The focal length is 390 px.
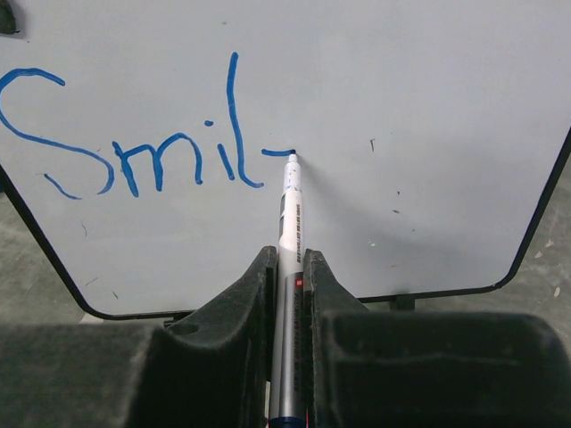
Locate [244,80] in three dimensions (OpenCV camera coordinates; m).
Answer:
(-0.018, -0.059, 0.172)

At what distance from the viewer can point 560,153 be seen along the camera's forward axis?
19.6 centimetres

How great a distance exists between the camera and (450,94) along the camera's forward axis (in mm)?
175

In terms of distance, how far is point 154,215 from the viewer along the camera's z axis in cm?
22.0

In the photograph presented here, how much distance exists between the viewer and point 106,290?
0.258 meters

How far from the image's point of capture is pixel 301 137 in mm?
190

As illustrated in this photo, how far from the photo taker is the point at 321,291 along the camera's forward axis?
100mm

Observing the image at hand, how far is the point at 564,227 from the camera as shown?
1.014 feet

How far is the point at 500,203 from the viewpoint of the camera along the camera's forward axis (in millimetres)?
216

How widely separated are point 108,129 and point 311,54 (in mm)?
101

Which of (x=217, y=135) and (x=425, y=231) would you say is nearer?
(x=217, y=135)

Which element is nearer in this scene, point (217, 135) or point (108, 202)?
point (217, 135)

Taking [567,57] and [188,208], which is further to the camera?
[188,208]

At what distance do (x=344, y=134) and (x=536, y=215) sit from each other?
0.134 m

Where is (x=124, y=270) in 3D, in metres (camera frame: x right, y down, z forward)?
(-0.100, 0.035, 0.247)

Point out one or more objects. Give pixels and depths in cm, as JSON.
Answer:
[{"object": "marker", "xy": [291, 210], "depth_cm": 16.1}]

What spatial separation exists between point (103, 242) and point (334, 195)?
5.38 inches

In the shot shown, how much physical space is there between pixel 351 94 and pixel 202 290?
0.160 metres
